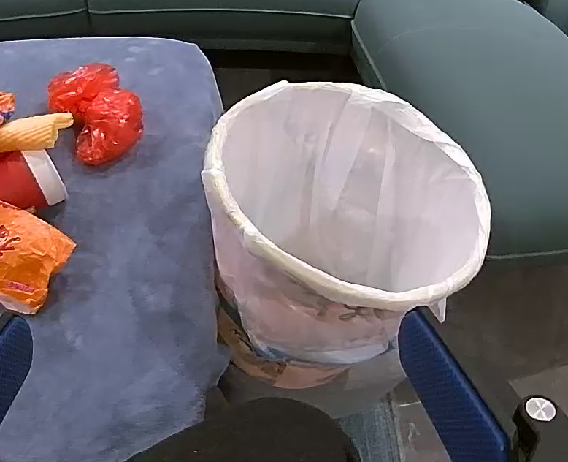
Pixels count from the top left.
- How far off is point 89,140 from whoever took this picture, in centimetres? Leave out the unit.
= 43.6
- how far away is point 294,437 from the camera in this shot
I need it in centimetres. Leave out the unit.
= 25.6
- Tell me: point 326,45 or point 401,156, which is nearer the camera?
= point 401,156
